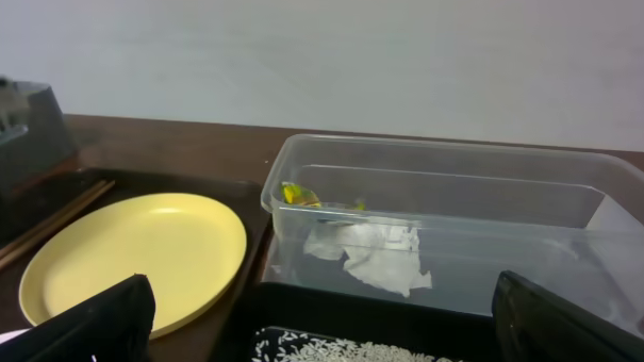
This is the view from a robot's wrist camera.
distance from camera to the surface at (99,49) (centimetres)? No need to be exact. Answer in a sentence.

Looking through the camera, the surface at (99,49) is about 58cm away.

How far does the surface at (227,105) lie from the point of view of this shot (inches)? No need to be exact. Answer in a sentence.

From where the picture was taken, the surface at (227,105) is about 24in away.

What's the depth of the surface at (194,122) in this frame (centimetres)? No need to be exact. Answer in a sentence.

The distance from the camera to the surface at (194,122) is 64cm.

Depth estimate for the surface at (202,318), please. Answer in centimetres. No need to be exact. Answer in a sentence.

The surface at (202,318) sits 28cm from the camera.

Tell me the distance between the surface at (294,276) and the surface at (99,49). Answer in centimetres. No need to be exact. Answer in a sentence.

As the crow flies, the surface at (294,276) to the surface at (99,49) is 55cm.

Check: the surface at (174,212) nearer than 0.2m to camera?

No

